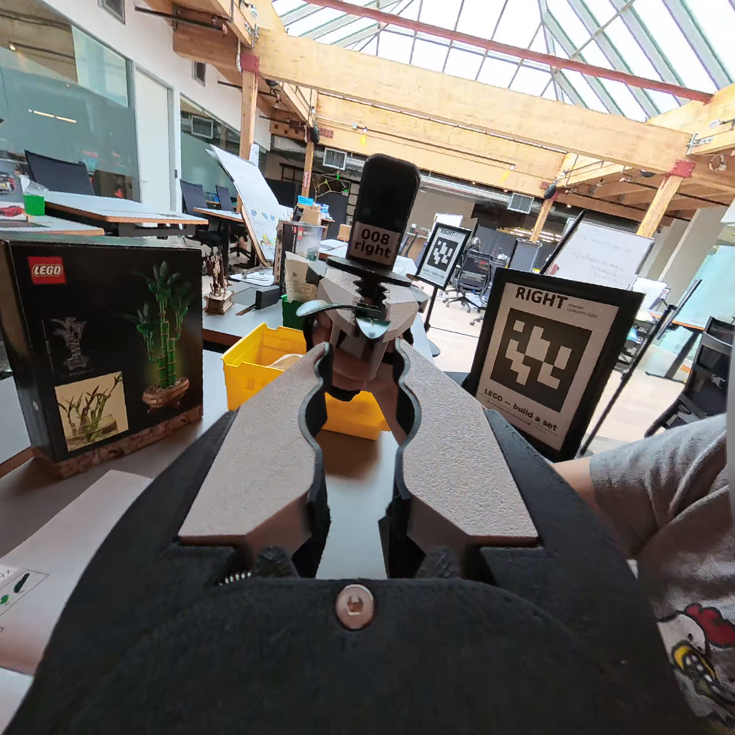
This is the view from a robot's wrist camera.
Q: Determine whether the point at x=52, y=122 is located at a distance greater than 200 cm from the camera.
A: yes
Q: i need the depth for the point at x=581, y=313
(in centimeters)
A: Roughly 54.0 cm.
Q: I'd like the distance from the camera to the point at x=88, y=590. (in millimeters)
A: Close to 55 mm.
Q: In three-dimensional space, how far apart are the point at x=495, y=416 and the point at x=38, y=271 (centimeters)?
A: They're about 41.3 cm apart.
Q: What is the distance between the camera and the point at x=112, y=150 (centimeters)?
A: That's 475.6 cm.
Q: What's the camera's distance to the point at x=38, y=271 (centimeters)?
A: It's 30.7 cm away.
